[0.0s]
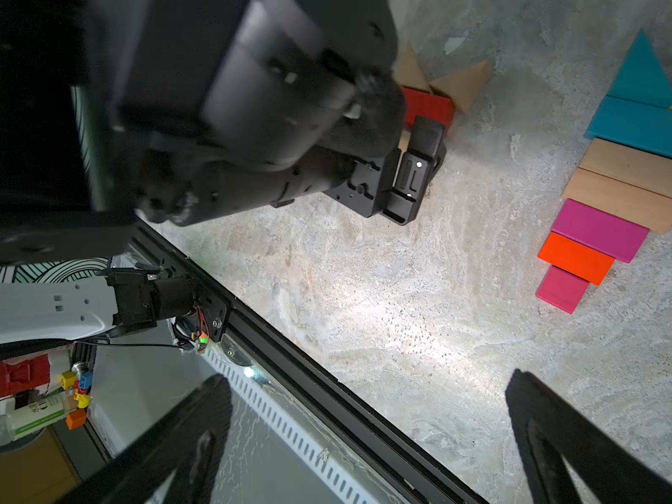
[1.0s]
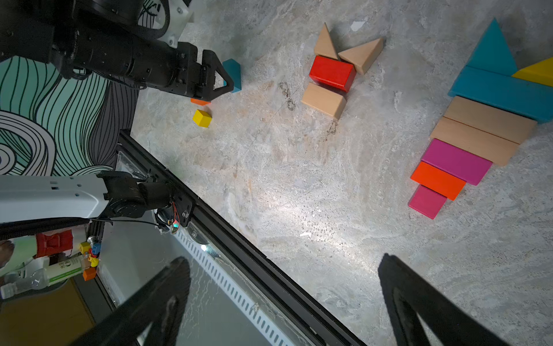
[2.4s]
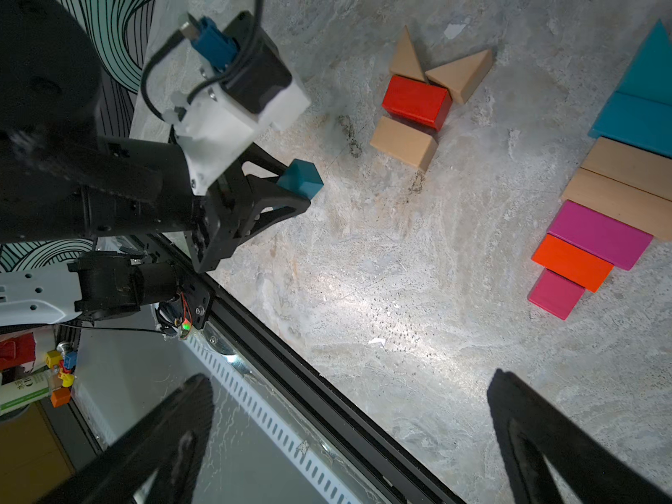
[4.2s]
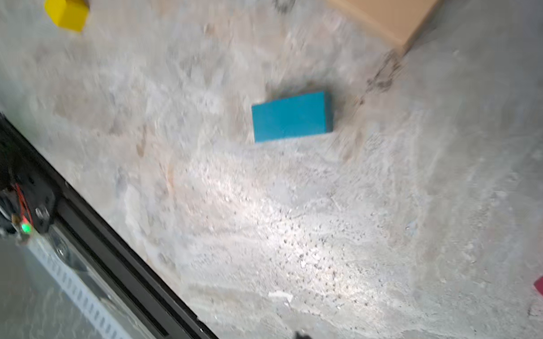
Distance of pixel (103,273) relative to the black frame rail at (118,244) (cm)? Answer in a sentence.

Between the black frame rail at (118,244) and pixel (103,273), the distance is 5 cm.

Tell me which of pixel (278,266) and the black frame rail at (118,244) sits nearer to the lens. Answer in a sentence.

Of pixel (278,266) and the black frame rail at (118,244), the shallower in depth is pixel (278,266).

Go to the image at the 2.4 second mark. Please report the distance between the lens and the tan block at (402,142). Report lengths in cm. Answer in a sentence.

The range from the camera to the tan block at (402,142) is 28 cm.

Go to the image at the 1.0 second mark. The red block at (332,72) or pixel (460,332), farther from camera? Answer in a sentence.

For the red block at (332,72) versus pixel (460,332), the deeper object is the red block at (332,72).

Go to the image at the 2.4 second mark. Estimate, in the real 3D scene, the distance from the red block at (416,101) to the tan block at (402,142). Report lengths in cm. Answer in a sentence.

The distance of the red block at (416,101) from the tan block at (402,142) is about 4 cm.

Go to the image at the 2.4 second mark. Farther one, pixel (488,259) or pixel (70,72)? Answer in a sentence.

Comparing pixel (488,259) with pixel (70,72), the object at greater depth is pixel (488,259).

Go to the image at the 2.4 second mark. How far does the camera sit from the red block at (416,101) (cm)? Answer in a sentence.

The distance from the camera to the red block at (416,101) is 27 cm.

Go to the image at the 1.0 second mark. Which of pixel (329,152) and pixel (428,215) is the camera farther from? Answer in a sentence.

Measured from the camera, the farther of pixel (329,152) and pixel (428,215) is pixel (329,152).

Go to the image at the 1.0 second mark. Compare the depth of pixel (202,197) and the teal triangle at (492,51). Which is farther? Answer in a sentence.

Ranking pixel (202,197) and the teal triangle at (492,51) by depth, the farther comes out as pixel (202,197).

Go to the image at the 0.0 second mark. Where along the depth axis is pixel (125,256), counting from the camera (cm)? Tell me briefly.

The camera is separated from pixel (125,256) by 64 cm.

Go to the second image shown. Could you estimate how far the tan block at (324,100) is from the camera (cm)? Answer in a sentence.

The camera sees the tan block at (324,100) at a depth of 29 cm.

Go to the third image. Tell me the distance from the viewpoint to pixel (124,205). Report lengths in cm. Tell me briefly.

The camera sees pixel (124,205) at a depth of 19 cm.

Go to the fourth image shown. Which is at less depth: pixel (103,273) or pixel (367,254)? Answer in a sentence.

Between pixel (103,273) and pixel (367,254), the one closer to the camera is pixel (367,254).

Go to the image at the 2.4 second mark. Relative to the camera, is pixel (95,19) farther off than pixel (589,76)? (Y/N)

Y

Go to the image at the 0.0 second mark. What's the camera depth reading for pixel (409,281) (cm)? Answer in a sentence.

Relative to the camera, pixel (409,281) sits at a depth of 32 cm.

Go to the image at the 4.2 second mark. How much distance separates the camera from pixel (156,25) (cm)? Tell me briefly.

The picture puts pixel (156,25) at a depth of 26 cm.

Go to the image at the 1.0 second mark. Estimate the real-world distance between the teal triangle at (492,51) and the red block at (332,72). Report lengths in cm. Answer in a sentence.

A string stretched from the teal triangle at (492,51) to the red block at (332,72) would measure 17 cm.

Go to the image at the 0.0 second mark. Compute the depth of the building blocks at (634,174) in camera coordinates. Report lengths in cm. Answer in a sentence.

The range from the camera to the building blocks at (634,174) is 20 cm.

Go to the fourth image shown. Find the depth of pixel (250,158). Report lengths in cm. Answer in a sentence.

From where the picture was taken, pixel (250,158) is about 24 cm away.

